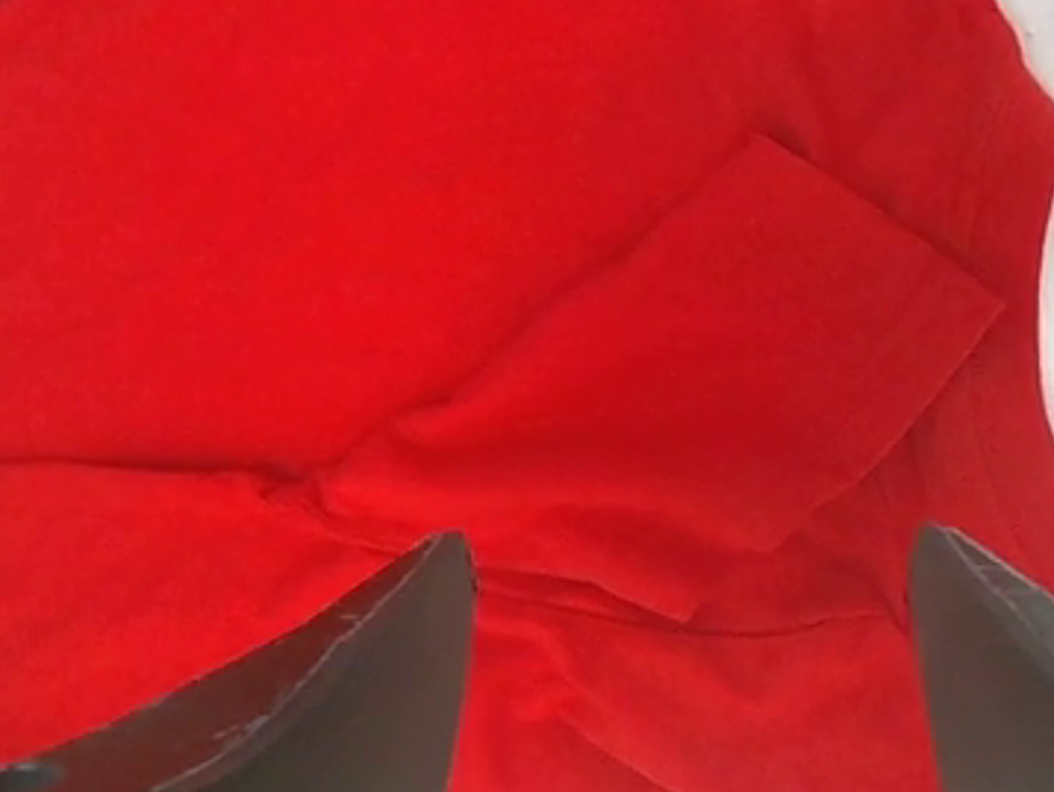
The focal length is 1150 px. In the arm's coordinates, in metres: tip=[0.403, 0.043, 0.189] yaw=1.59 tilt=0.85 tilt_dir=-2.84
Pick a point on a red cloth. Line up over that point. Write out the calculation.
Red cloth: pixel (496, 122)
Spot straight below the gripper: (882, 442)
Gap right in the image ≈ -0.110 m
Gap up in the image ≈ 0.090 m
Image right, in the arm's axes = (cos(yaw), sin(yaw)) = (cos(1.59), sin(1.59)) = (-0.019, 1.000)
Image up, in the arm's axes = (-sin(yaw), cos(yaw)) = (-1.000, -0.019)
Move = gap right × image right + gap up × image up = -0.110 × (-0.019, 1.000) + 0.090 × (-1.000, -0.019) = (-0.088, -0.112) m
Target = tip + move = (0.403, 0.043) + (-0.088, -0.112) = (0.315, -0.069) m
Distance to move = √((-0.088)² + (-0.112)²) = 0.142 m
Lined up before the move (within 0.02 m)? 0.142 ≥ 0.02, so no
